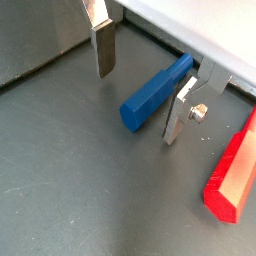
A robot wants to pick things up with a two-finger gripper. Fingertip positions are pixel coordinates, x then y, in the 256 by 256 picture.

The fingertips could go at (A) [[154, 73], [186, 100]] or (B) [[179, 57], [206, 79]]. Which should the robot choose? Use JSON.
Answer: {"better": "A", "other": "slips"}

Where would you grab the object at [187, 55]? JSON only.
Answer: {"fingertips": [[148, 76], [181, 110]]}

